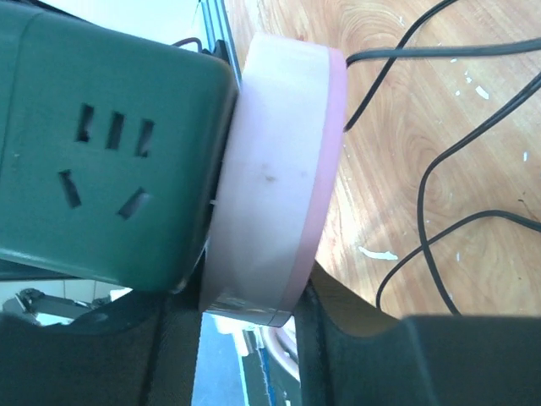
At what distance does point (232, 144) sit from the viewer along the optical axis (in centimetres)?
8.2

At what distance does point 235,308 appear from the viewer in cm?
9.9

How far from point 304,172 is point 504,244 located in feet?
0.406

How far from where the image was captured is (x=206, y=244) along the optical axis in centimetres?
9.0

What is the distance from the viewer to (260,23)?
1.367 feet

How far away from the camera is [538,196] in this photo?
5.83 inches

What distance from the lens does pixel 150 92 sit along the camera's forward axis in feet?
0.236

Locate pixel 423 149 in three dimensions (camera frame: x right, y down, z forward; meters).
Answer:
(0.085, -0.030, 0.201)

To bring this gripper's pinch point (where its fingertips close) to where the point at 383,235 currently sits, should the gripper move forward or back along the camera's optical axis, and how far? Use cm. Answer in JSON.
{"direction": "forward", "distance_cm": 7.5}

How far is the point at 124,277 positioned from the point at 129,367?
20mm

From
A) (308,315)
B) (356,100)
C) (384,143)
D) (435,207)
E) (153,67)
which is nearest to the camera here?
(153,67)

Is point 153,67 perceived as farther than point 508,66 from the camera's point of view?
No

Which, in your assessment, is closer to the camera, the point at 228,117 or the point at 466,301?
the point at 228,117

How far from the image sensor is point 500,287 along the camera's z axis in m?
0.159

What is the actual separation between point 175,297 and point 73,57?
0.059m

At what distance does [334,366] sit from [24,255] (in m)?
0.065

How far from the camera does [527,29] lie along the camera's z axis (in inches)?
6.13

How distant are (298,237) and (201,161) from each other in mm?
29

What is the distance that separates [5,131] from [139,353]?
0.167 feet

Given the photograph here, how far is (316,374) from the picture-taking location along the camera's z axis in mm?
81

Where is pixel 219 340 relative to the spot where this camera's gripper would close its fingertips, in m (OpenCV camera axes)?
(-0.058, 0.157, 0.315)

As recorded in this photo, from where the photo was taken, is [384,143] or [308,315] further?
[384,143]

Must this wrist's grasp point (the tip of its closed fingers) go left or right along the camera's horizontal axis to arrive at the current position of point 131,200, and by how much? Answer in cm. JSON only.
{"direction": "left", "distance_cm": 2.1}

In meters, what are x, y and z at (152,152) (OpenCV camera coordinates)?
(-0.024, -0.010, 0.074)

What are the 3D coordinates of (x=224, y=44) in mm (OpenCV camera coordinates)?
(-68, -233, 530)

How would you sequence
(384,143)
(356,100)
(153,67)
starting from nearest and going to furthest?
(153,67), (384,143), (356,100)

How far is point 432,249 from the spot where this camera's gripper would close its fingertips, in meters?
0.103
